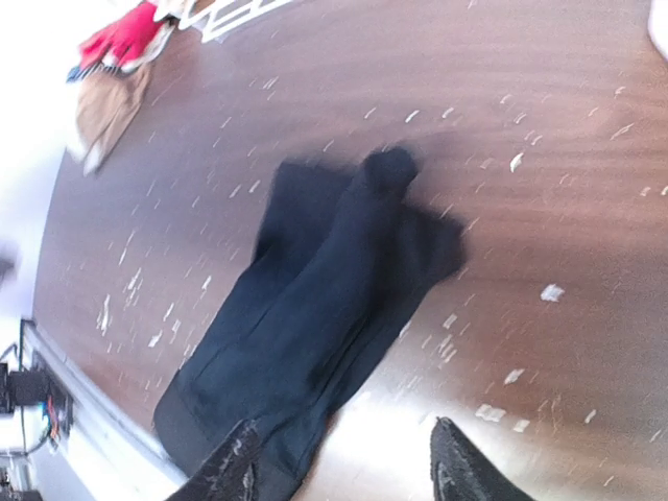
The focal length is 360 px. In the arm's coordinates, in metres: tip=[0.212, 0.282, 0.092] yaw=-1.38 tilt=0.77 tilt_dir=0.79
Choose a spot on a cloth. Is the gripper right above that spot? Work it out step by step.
Cloth: at (349, 260)
Going straight down, the gripper lands at: (426, 385)
Gap right in the picture ≈ -0.029 m
Gap up in the picture ≈ 0.064 m
Picture right, in the arm's axes = (cos(yaw), sin(yaw)) = (cos(-1.38), sin(-1.38)) = (0.190, -0.982)
Picture up, in the arm's axes = (-sin(yaw), cos(yaw)) = (0.982, 0.190)
Move = gap right × picture right + gap up × picture up = -0.029 × (0.190, -0.982) + 0.064 × (0.982, 0.190) = (0.057, 0.041) m
Target = tip + move = (0.212, 0.282) + (0.057, 0.041) = (0.269, 0.323) m
Length of the move = √(0.057² + 0.041²) = 0.070 m
Lined up (within 0.02 m)? 0.070 ≥ 0.02, so no
